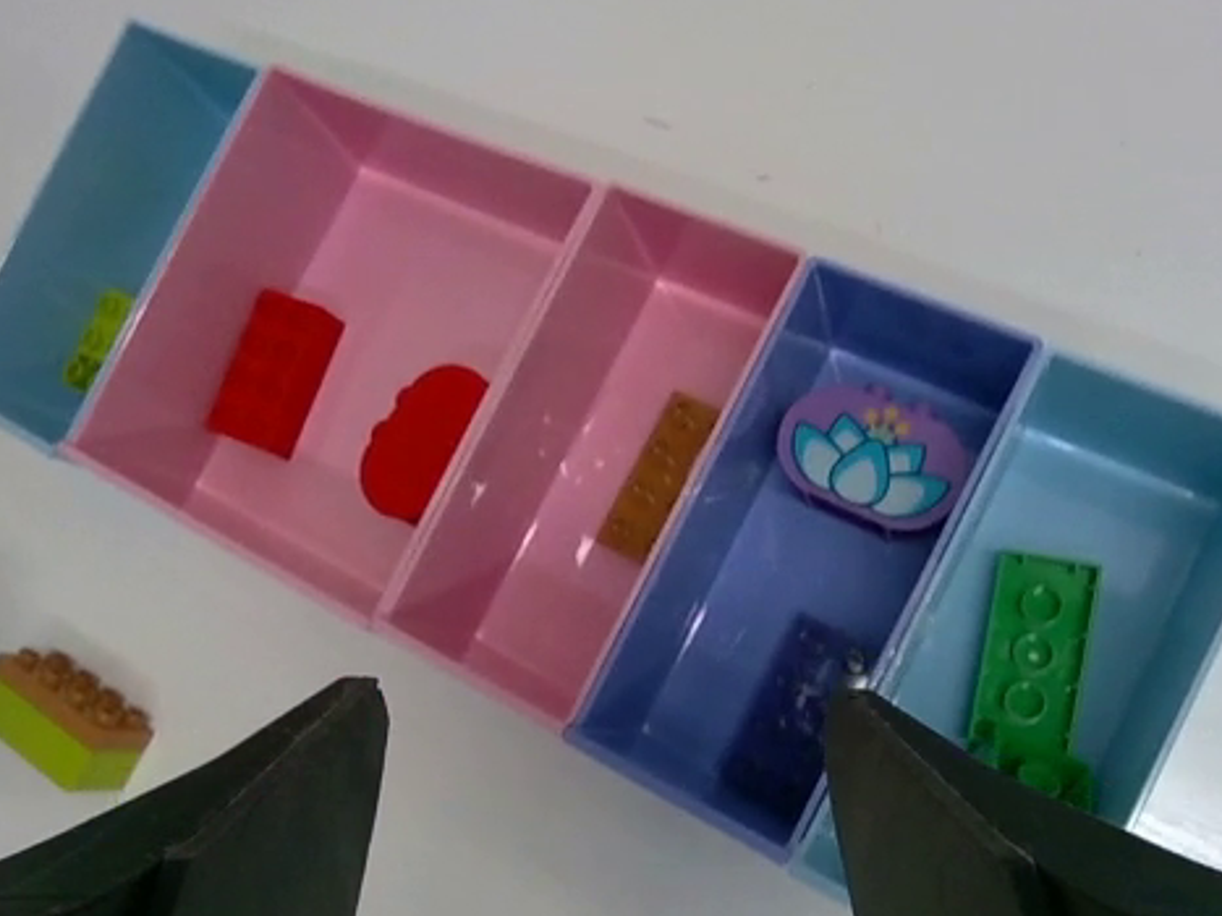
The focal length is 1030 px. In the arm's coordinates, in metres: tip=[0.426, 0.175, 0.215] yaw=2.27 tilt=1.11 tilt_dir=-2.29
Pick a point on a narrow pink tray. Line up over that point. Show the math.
Narrow pink tray: pixel (419, 234)
Where the gripper would land: (784, 762)
Gap right in the image ≈ -0.143 m
Gap up in the image ≈ 0.220 m
Image right, in the arm's axes = (cos(yaw), sin(yaw)) = (cos(2.27), sin(2.27)) = (-0.644, 0.765)
Image up, in the arm's axes = (-sin(yaw), cos(yaw)) = (-0.765, -0.644)
Move = gap right · image right + gap up · image up = -0.143 · (-0.644, 0.765) + 0.220 · (-0.765, -0.644) = (-0.076, -0.251) m
Goal = tip + move = (0.426, 0.175) + (-0.076, -0.251) = (0.350, -0.076) m
Distance to move = √((-0.076)² + (-0.251)²) = 0.262 m
Lined up before the move (within 0.02 m)? 0.262 ≥ 0.02, so no
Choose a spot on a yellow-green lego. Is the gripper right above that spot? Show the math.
Yellow-green lego: pixel (1, 707)
Where the gripper would land: (784, 762)
Gap right in the image ≈ -0.312 m
Gap up in the image ≈ 0.025 m
Image right, in the arm's axes = (cos(yaw), sin(yaw)) = (cos(2.27), sin(2.27)) = (-0.644, 0.765)
Image up, in the arm's axes = (-sin(yaw), cos(yaw)) = (-0.765, -0.644)
Move = gap right · image right + gap up · image up = -0.312 · (-0.644, 0.765) + 0.025 · (-0.765, -0.644) = (0.182, -0.255) m
Goal = tip + move = (0.426, 0.175) + (0.182, -0.255) = (0.608, -0.080) m
Distance to move = √(0.182² + (-0.255)²) = 0.313 m
Lined up (within 0.02 m)? 0.313 ≥ 0.02, so no
